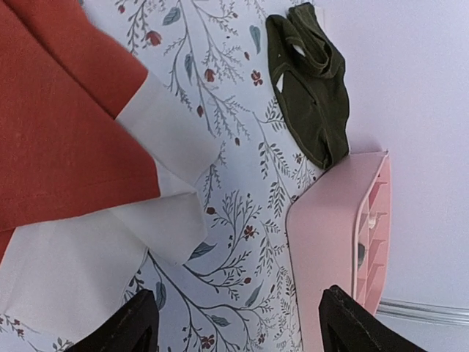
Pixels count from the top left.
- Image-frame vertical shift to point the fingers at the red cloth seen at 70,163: up
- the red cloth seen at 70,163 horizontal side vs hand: left
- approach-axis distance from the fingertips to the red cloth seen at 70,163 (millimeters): 31
